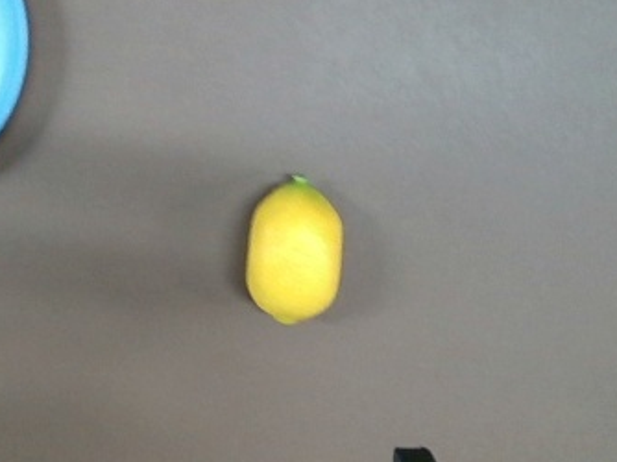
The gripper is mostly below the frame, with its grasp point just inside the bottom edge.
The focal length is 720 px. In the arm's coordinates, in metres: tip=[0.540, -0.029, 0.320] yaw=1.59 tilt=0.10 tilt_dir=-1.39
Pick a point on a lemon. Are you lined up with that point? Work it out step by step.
Lemon: pixel (294, 237)
Spot straight below the gripper: (254, 236)
Offset right in the picture ≈ 0.024 m
Offset up in the picture ≈ 0.003 m
Picture right, in the arm's axes = (cos(yaw), sin(yaw)) = (cos(1.59), sin(1.59)) = (-0.019, 1.000)
Picture up, in the arm's axes = (-sin(yaw), cos(yaw)) = (-1.000, -0.019)
Move = offset right × picture right + offset up × picture up = 0.024 × (-0.019, 1.000) + 0.003 × (-1.000, -0.019) = (-0.003, 0.024) m
New position = tip + move = (0.540, -0.029) + (-0.003, 0.024) = (0.537, -0.005) m
Length of the move = √((-0.003)² + 0.024²) = 0.024 m
Lined up (within 0.02 m)? 0.024 ≥ 0.02, so no
